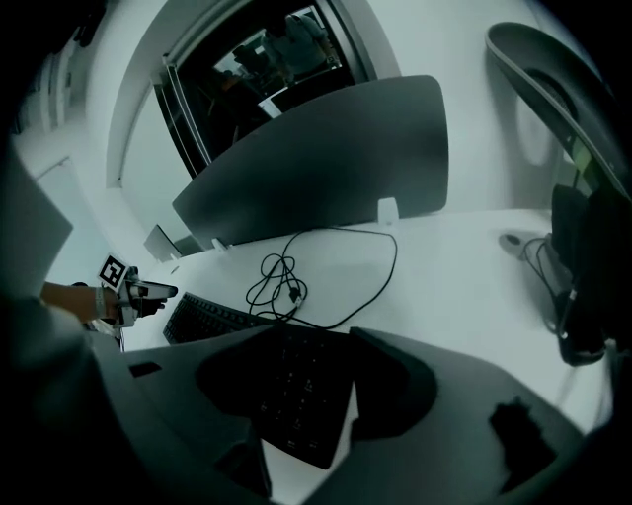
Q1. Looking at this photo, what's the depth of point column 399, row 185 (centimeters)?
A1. approximately 23.3 centimeters

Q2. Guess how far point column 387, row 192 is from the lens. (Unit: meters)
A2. approximately 0.249 meters

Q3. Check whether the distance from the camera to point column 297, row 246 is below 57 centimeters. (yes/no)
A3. yes

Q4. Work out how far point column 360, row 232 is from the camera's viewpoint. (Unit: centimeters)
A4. approximately 30.3 centimeters

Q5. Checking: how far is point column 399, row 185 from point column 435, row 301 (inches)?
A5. approximately 7.8 inches

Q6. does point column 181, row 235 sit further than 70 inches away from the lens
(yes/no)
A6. no

